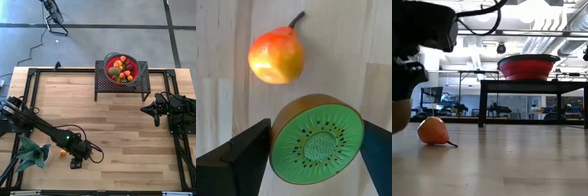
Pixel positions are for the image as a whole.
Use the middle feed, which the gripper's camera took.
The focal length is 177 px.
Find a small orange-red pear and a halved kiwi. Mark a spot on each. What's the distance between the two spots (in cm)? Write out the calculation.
Small orange-red pear: at (276, 54), depth ~ 9.3 cm
Halved kiwi: at (316, 138), depth ~ 8.4 cm
Gap in the image plane ~ 4.7 cm
Depth gap = 9.3 - 8.4 = 0.9 cm
Straight-line distance = sqrt(gap in the image plane**2 + depth gap**2) = sqrt(4.7**2 + 0.9**2) = 4.8 cm
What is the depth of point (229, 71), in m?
0.115
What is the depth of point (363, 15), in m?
0.122
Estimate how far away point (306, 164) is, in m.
0.089
